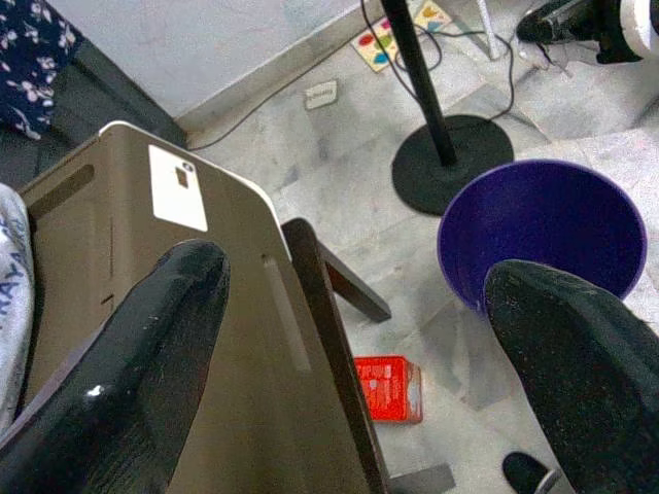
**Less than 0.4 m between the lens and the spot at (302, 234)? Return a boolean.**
False

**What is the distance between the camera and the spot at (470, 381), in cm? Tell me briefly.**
In this image, the depth of the spot at (470, 381) is roughly 81.6 cm.

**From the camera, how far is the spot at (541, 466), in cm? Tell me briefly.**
In camera coordinates, the spot at (541, 466) has a depth of 71.3 cm.

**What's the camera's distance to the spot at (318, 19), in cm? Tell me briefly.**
The z-distance from the camera to the spot at (318, 19) is 129.2 cm.

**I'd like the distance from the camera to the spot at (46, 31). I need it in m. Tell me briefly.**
Along the camera's viewing axis, the spot at (46, 31) is 0.915 m out.

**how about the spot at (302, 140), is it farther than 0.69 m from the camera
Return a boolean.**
True

